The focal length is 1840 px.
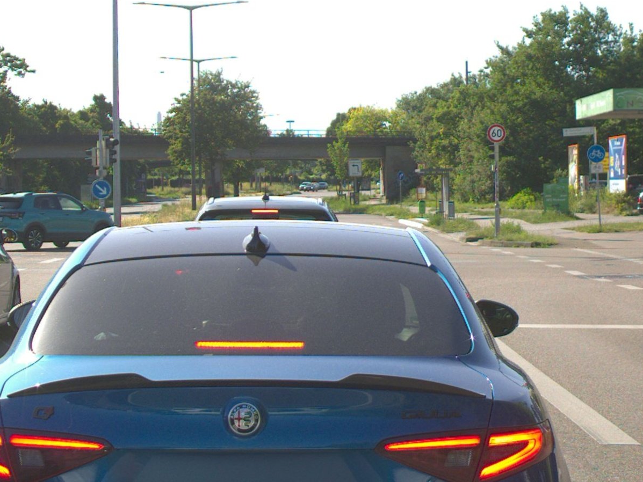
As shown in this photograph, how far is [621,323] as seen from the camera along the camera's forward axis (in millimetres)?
21621

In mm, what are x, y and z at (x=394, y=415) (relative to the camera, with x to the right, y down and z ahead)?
(181, 431, 4583)

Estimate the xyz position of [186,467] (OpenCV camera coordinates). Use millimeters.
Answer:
(-318, 530, 4349)

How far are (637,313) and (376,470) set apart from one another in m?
19.3

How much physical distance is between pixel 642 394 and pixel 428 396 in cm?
980

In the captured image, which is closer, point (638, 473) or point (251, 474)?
point (251, 474)

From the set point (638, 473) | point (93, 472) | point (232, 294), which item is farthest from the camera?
point (638, 473)

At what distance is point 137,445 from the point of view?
4.56 m

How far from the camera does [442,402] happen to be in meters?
4.82

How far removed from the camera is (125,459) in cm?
455

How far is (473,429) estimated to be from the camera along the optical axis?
4.68 m

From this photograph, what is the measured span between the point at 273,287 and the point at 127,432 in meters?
0.65

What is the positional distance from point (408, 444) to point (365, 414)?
14 cm

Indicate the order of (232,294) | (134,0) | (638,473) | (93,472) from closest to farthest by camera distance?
(93,472) < (232,294) < (638,473) < (134,0)

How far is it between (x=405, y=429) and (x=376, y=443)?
79 mm

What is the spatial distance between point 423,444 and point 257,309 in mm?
548

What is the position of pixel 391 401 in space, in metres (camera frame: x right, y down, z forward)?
(0.17, 0.40, 4.57)

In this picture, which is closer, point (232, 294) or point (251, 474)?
point (251, 474)

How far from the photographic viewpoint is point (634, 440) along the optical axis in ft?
38.0

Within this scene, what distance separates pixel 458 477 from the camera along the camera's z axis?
184 inches

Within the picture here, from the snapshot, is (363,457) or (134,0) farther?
(134,0)

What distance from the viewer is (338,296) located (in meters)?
5.28

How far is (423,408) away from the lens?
4.63 m
